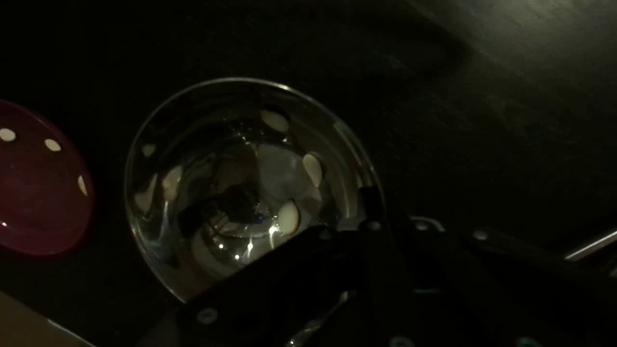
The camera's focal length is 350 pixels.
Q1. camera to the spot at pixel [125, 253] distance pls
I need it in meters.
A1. Depth: 0.425 meters.

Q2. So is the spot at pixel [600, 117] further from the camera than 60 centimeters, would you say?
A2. no

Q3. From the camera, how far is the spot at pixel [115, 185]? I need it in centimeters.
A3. The depth is 38.7 centimeters.

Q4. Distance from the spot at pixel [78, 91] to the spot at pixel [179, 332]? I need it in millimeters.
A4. Roughly 357 millimeters.

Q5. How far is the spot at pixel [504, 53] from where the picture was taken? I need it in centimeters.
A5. 27.8 centimeters from the camera.

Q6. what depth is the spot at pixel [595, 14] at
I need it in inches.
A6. About 10.2 inches.

